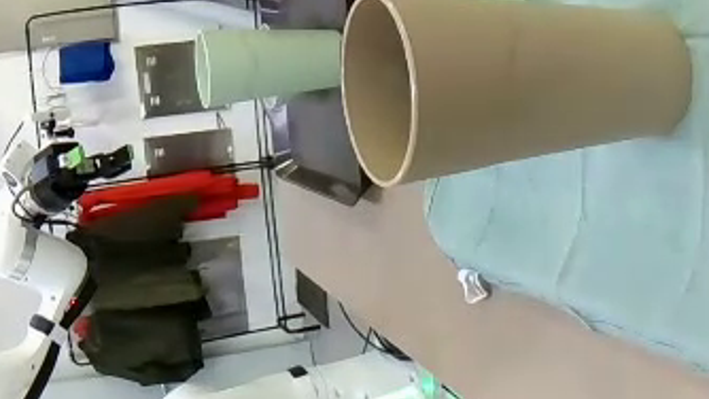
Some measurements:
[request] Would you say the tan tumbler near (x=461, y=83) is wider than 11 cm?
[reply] no
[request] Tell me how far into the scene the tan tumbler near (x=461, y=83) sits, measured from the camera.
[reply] 29.8 cm
